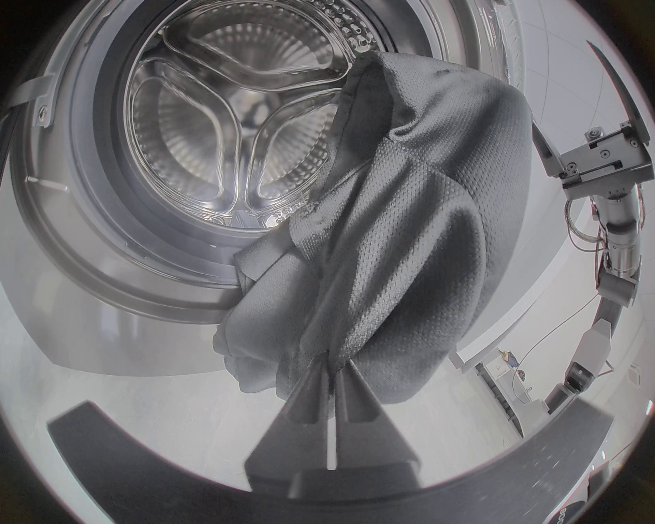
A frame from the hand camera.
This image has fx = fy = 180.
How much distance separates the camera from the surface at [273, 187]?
Approximately 0.445 m.
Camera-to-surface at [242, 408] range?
Approximately 0.301 m.
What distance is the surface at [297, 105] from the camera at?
Approximately 0.307 m.
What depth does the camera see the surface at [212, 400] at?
Approximately 0.275 m.
